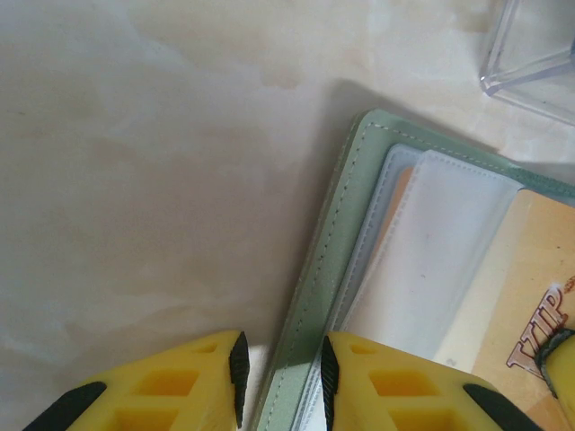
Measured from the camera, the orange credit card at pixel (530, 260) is 11 centimetres away.
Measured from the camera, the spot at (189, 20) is 7 centimetres away.
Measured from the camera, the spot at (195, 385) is 6 centimetres away.
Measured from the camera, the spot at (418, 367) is 7 centimetres away.
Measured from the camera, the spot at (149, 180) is 7 centimetres away.
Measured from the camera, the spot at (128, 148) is 7 centimetres away.
